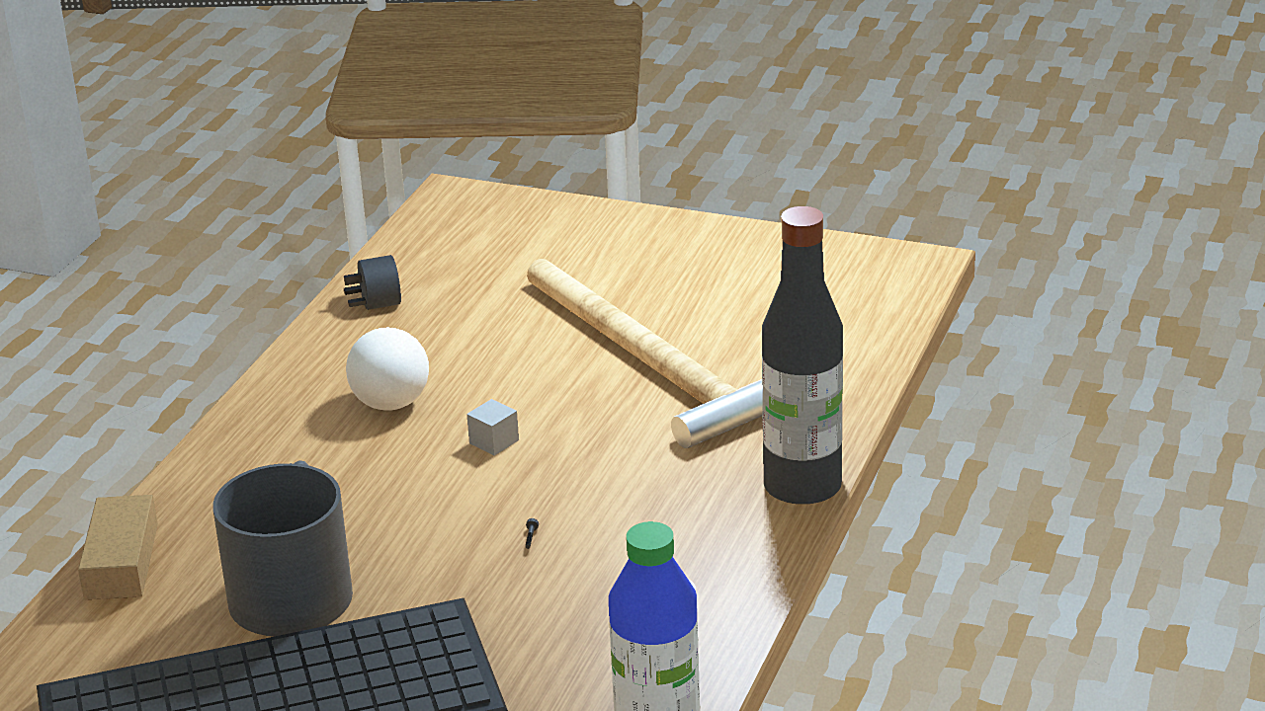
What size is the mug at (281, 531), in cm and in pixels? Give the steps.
Real span ≈ 12.3 cm
Edges: (271, 465), (297, 631)
Apparent span = √((297 − 271)² + (631 − 465)²) = 168 px
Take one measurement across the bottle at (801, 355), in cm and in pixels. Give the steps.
Real span ≈ 5.9 cm
Edges: (762, 355), (842, 355)
Apparent span = 842 − 762 = 80 px
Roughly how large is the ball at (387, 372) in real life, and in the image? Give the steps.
Real span ≈ 6.5 cm
Edges: (387, 328), (387, 410)
Apparent span = 410 − 328 = 82 px
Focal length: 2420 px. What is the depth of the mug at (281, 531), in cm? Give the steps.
Depth = focal length × real span / apparent span = 2420 × 12.3 / 168 = 177.2 cm
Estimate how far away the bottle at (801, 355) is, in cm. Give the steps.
Depth = focal length × real span / apparent span = 2420 × 5.9 / 80 = 178.5 cm
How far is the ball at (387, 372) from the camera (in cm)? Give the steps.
Depth = focal length × real span / apparent span = 2420 × 6.5 / 82 = 191.8 cm
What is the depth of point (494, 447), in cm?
189.5
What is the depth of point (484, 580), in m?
1.761
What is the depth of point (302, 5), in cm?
490.4
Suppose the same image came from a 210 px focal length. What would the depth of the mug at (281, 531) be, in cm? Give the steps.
Depth = focal length × real span / apparent span = 210 × 12.3 / 168 = 15.4 cm
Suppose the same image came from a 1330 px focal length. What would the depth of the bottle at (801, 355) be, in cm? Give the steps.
Depth = focal length × real span / apparent span = 1330 × 5.9 / 80 = 98.1 cm
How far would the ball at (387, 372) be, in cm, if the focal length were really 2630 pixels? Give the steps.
Depth = focal length × real span / apparent span = 2630 × 6.5 / 82 = 208.5 cm
